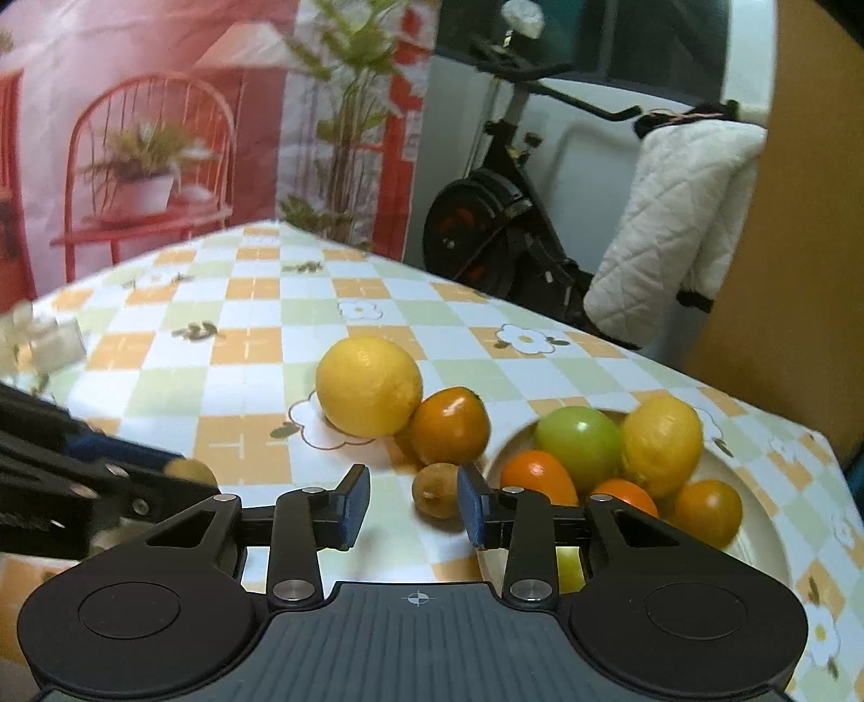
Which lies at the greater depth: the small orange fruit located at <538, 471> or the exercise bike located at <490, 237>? the exercise bike
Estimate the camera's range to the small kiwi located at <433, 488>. 17.9 cm
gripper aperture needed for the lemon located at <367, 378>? 5.7 cm
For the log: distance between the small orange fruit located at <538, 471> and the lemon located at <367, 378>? 9.4 cm
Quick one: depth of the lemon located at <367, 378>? 20.0 cm
